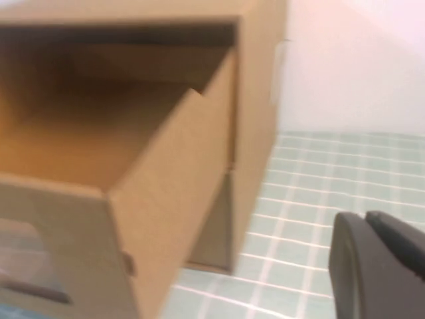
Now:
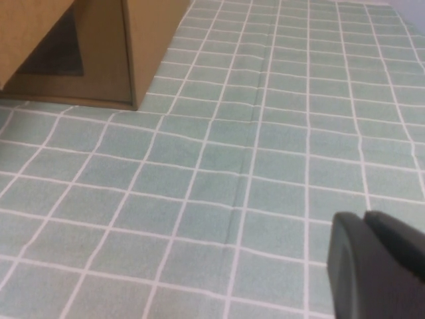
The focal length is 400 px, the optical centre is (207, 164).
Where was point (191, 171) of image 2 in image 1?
out of view
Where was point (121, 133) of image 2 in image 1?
[220, 304]
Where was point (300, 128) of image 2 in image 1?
hidden
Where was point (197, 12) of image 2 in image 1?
[281, 153]
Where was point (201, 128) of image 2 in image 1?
[295, 302]
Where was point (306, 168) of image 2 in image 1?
out of view
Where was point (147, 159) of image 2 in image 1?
out of view
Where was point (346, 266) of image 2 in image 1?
on the gripper
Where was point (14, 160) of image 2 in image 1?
out of view
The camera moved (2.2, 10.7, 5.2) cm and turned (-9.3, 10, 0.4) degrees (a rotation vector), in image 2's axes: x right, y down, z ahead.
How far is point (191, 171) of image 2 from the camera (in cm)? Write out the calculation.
Match in image 1: out of view, so can't triangulate
Depth: about 34.1 cm
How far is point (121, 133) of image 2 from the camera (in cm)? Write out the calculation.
Match in image 1: (220, 304)
Lens distortion: small
Corrected for the turn = (220, 304) rotated by (9.3, -10, -0.4) degrees = (151, 235)
Parallax in y = 235 - 133 = 102 px
Pixels from centre = 235 - 164 = 71 px
Depth = (focal length * move down - pixels from centre * move ahead) / parallax = (400 * 10.7 - 71 * 5.2) / 102 = (4280 - 369.2) / 102 = 3910.8 / 102 = 38.3 cm
